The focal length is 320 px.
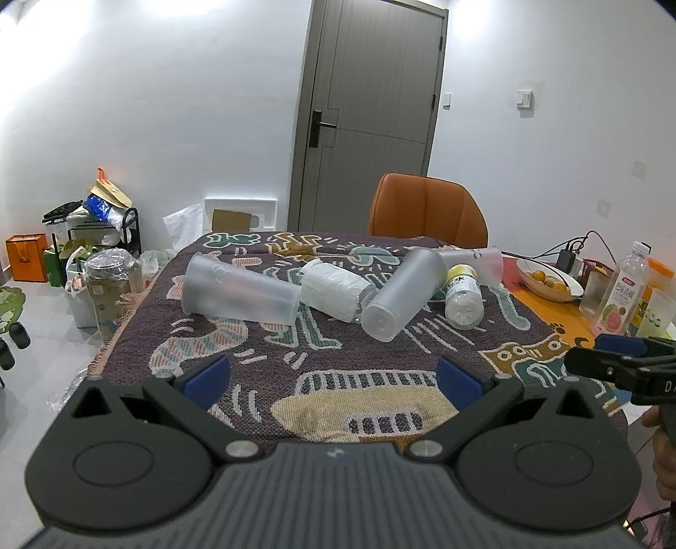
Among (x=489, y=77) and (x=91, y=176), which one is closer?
(x=489, y=77)

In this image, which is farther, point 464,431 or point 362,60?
point 362,60

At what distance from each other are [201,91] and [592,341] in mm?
2071

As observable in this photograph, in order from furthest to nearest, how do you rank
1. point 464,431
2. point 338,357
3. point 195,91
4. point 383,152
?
point 383,152 > point 195,91 > point 338,357 > point 464,431

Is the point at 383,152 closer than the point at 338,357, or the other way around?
the point at 338,357

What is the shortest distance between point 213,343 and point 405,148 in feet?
6.195

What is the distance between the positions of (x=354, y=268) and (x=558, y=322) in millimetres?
458

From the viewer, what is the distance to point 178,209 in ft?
5.837

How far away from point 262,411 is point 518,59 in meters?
1.659

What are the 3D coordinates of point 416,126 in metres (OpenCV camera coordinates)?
(0.534, -1.013, 1.823)

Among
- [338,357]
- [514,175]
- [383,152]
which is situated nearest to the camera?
[338,357]

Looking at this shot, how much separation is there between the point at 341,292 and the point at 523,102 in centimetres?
129.2

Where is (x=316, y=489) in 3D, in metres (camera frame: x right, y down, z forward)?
(-0.003, 0.037, 0.048)

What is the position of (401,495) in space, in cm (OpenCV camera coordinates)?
(1.2, 3.8, 4.6)

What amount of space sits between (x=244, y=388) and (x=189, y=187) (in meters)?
1.779

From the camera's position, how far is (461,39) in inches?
54.50

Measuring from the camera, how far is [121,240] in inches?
62.64

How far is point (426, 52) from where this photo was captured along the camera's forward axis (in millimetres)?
1589

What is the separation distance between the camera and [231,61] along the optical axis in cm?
143.4

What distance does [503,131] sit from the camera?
1.210 meters

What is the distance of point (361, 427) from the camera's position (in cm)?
28.8

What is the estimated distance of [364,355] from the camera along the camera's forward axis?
39.0 centimetres

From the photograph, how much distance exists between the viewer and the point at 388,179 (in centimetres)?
102.0
